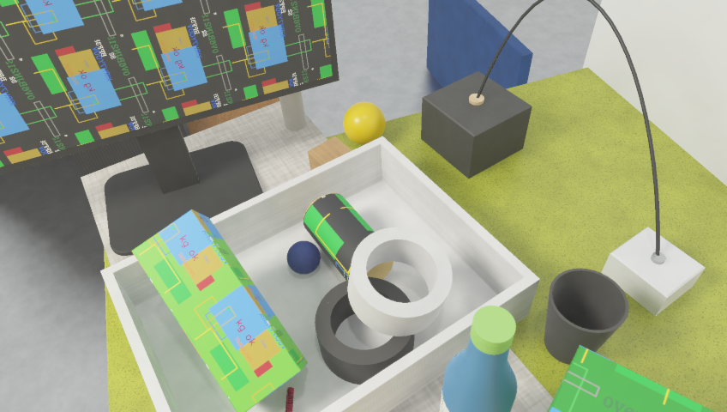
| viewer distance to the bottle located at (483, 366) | 40.1 cm |
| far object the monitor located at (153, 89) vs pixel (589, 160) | pixel (589, 160) |
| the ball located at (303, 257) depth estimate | 67.2 cm |
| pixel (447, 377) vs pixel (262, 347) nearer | pixel (447, 377) |
